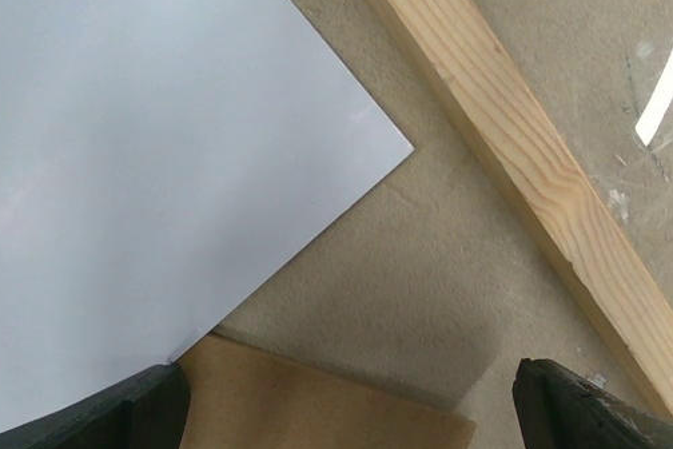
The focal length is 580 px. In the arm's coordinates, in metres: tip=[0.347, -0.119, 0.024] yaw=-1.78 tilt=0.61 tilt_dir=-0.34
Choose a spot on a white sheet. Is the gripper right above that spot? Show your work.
White sheet: pixel (98, 128)
Going straight down, the gripper lands at: (351, 357)
Gap right in the image ~ -0.061 m
Gap up in the image ~ 0.062 m
Image right, in the arm's axes = (cos(yaw), sin(yaw)) = (cos(-1.78), sin(-1.78)) = (-0.208, -0.978)
Image up, in the arm's axes = (-sin(yaw), cos(yaw)) = (0.978, -0.208)
Move = gap right * image right + gap up * image up = -0.061 * (-0.208, -0.978) + 0.062 * (0.978, -0.208) = (0.073, 0.047) m
New position = tip + move = (0.347, -0.119) + (0.073, 0.047) = (0.420, -0.072) m
Length of the move = sqrt(0.073**2 + 0.047**2) = 0.087 m
Lined up (within 0.02 m)? 0.087 >= 0.02, so no
